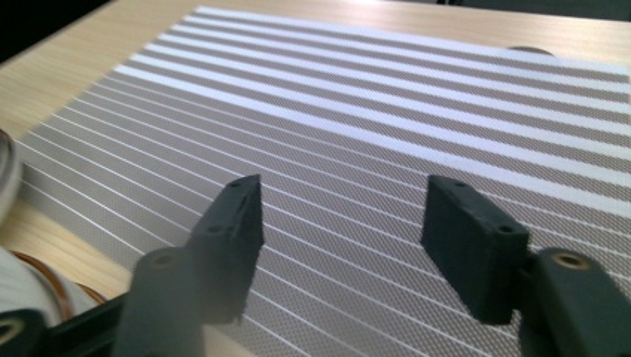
### From this vantage point, how far off is the point at 509,243? Round it.
7 cm

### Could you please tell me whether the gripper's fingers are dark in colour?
Yes, they are dark.

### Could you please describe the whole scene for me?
Two dark gripper fingers reach in from the bottom of the view over a grey mat with white stripes, some thin and some wide. The mat lies on a light wood-look surface. At the left edge, pale rounded objects with some brown edging are partly in view.

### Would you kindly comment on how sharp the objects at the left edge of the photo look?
The objects at the left edge look blurry and out of focus.

